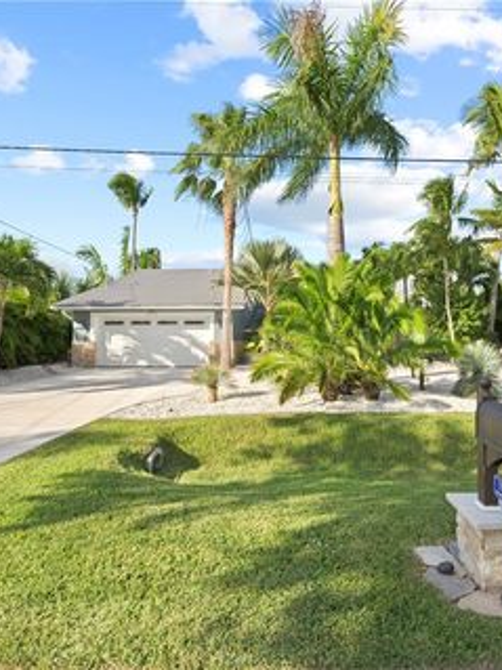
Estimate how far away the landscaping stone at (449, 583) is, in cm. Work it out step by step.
Edges: (423, 574), (474, 591)
Physical span ≈ 30.8 cm
Apparent span = sqrt((474 - 423)^2 + (591 - 574)^2) = 54 px
Focal length ≈ 570 px
Depth = focal length * physical span / apparent span = 570 * 30.8 / 54 = 325.1 cm
